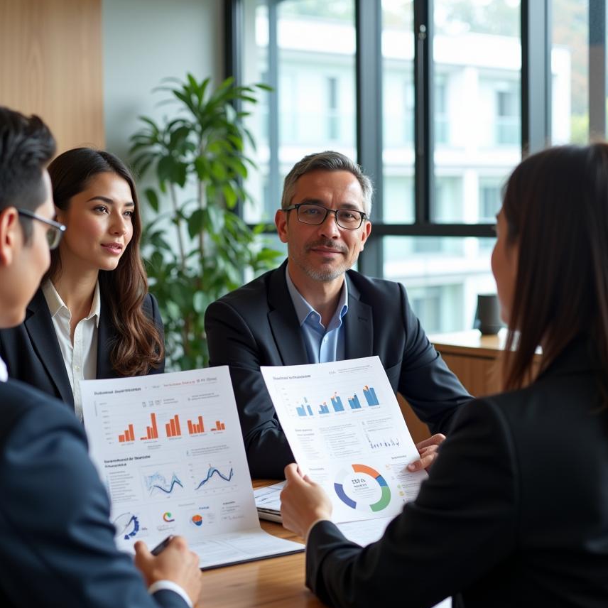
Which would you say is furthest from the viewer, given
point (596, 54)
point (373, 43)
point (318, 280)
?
point (373, 43)

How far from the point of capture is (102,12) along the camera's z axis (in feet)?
16.4

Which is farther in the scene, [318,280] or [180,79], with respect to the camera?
[180,79]

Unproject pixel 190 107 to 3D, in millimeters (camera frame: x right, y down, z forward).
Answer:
(-618, -1071, 5007)

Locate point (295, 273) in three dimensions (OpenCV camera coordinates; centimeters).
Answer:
(-2, -9, 266)

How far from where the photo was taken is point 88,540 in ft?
3.39

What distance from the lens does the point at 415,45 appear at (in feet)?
15.5

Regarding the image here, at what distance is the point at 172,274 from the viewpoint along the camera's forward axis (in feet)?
17.2

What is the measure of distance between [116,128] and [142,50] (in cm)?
51

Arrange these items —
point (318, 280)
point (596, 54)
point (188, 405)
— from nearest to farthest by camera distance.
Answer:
point (188, 405) < point (318, 280) < point (596, 54)

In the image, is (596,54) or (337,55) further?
(337,55)

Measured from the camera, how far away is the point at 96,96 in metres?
4.58

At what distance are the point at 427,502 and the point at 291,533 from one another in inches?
22.8

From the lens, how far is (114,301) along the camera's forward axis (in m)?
2.70

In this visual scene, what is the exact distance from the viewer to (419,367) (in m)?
2.60

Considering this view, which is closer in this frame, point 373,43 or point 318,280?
point 318,280

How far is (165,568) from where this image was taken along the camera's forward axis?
1.36 meters

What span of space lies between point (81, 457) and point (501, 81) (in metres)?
3.80

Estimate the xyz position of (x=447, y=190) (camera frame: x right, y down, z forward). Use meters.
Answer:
(0.73, -0.58, 4.72)

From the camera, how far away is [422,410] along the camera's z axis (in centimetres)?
262

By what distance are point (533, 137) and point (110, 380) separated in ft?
10.3

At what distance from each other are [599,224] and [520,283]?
13 centimetres

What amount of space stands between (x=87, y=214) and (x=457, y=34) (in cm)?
264
